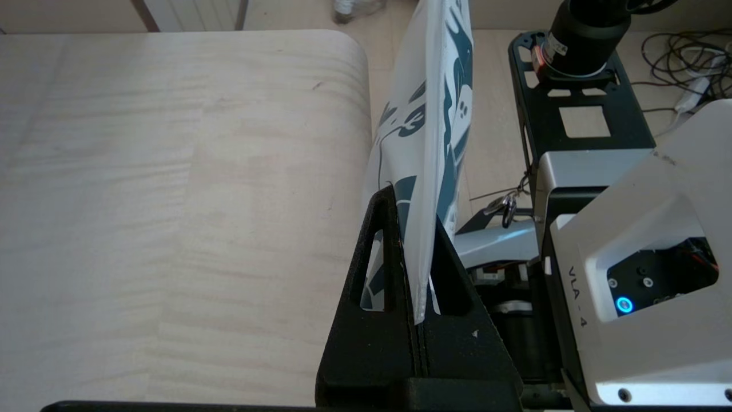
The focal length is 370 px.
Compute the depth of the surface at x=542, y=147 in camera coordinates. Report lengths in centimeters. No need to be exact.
About 46 cm.

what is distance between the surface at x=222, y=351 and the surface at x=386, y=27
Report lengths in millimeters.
Looks like 1388 mm.

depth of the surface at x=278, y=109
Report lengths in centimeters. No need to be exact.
29 cm, roughly.

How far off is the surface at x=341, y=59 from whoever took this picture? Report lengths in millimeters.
Around 314 mm.

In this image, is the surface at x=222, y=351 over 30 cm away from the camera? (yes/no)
No.

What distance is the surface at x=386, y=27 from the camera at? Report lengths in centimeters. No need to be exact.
That's 137 cm.

